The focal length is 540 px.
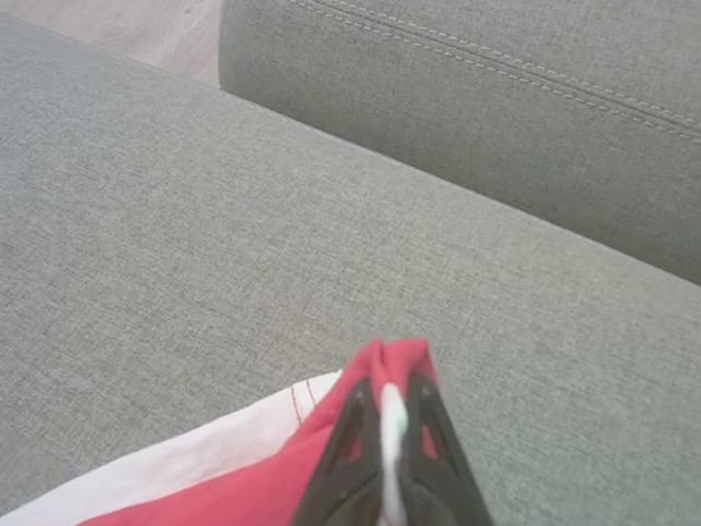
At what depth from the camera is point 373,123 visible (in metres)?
0.364

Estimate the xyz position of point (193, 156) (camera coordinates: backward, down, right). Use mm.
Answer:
(-238, -43, -65)

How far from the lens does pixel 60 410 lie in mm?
172

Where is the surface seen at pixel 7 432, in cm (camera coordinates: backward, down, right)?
(-16.9, 5.4, -10.9)

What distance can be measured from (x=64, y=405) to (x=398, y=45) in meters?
0.270

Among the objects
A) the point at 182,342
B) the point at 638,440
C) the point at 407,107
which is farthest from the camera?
the point at 407,107

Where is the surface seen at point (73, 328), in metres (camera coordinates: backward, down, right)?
(-0.189, 0.023, -0.095)

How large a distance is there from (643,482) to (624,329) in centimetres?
5.5

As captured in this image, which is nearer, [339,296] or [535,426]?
[535,426]

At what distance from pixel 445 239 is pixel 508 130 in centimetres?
14.8

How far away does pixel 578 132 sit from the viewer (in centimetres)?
31.1

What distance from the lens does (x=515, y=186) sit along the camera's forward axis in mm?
335

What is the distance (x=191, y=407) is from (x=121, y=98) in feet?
0.524

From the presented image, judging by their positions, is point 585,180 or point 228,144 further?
point 585,180

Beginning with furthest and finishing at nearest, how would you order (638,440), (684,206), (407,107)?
(407,107), (684,206), (638,440)

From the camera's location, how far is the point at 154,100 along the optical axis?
26.1cm

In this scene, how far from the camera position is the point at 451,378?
0.171 metres

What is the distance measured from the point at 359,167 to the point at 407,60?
5.43 inches

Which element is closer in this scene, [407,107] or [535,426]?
[535,426]

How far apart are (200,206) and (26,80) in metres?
0.123

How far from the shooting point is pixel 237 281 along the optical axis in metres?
0.197

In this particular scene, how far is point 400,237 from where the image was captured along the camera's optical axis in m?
0.209

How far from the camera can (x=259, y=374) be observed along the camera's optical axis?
0.175 metres
